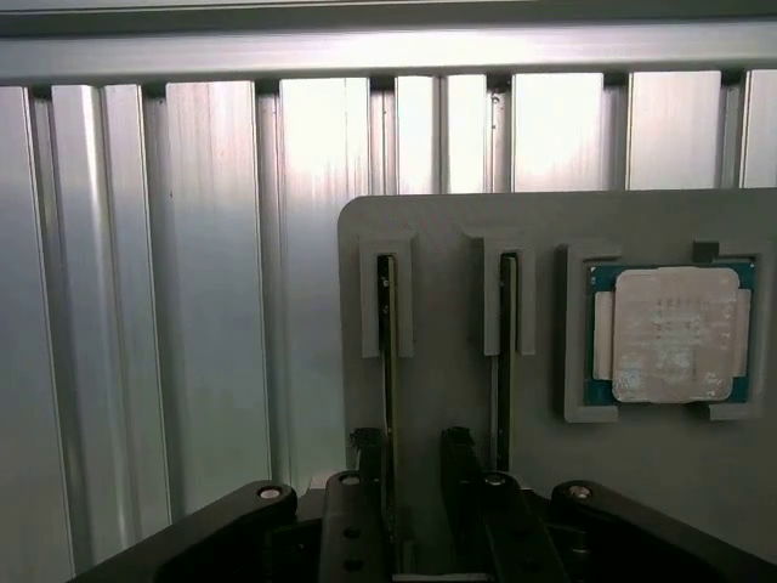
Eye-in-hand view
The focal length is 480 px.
the square silver processor located at (675, 343) camera depth (centimetres):
14.6
the square silver processor located at (675, 343) grasp width (centimetres):
3.8
